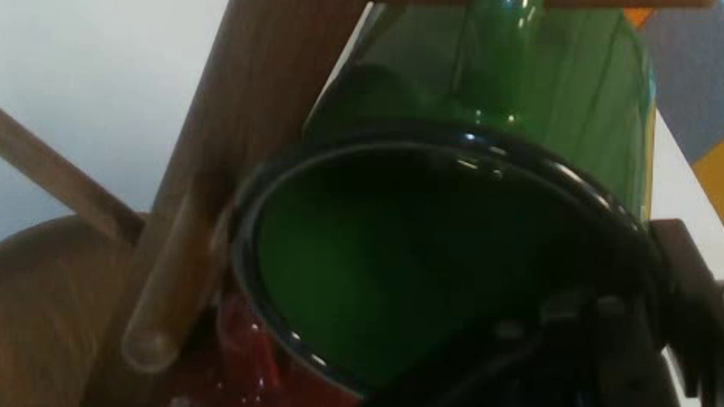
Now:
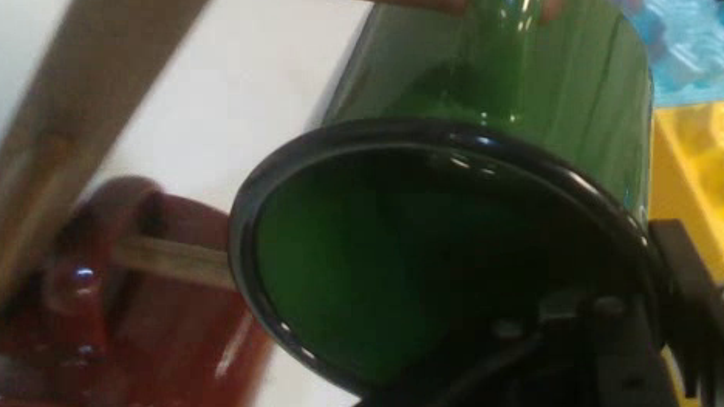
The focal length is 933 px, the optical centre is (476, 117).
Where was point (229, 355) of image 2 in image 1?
hidden
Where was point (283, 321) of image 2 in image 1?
moved
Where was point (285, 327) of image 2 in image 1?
moved
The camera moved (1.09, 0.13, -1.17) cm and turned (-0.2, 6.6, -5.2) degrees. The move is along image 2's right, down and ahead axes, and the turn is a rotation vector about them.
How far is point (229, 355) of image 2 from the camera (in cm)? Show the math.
Match in image 1: hidden, so can't triangulate
Depth ~ 31.9 cm
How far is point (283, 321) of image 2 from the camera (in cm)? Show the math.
Match in image 1: it moved, so can't triangulate
Depth ~ 19.1 cm
